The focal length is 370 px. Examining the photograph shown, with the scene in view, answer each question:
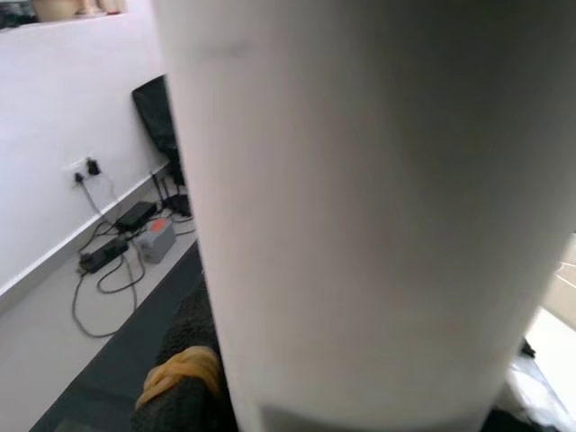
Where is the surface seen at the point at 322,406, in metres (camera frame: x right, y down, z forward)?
(0.006, 0.038, 0.068)

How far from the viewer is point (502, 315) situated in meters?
0.060

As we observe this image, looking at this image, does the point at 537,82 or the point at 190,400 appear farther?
the point at 190,400

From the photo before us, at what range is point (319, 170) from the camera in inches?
1.99

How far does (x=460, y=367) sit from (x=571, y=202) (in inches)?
1.29

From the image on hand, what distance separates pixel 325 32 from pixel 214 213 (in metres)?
0.035

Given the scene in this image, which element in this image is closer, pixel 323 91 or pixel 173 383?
pixel 323 91

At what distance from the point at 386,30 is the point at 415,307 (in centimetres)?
4.0

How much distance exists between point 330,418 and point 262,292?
31 mm

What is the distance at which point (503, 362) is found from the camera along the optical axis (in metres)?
0.066

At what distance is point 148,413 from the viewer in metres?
0.067

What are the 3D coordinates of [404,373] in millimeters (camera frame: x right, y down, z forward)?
(20, 29, 63)

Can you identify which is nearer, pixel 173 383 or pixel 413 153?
pixel 413 153

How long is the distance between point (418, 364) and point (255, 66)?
5.5 centimetres

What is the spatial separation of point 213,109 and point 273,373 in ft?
0.159

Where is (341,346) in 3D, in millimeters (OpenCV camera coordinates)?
(9, 23, 61)

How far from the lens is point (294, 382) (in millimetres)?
67

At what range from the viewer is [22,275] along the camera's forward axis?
1.175m

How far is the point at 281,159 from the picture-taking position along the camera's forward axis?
5.4cm

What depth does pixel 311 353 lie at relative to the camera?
6.3cm

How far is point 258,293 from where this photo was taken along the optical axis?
62 mm
